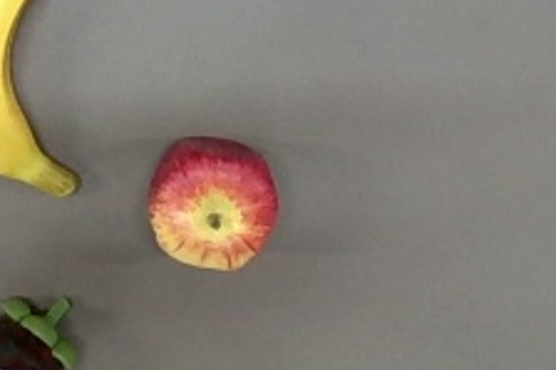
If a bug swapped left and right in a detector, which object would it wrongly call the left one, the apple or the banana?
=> the apple
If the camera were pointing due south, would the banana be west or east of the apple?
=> east
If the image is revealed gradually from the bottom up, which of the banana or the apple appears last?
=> the banana
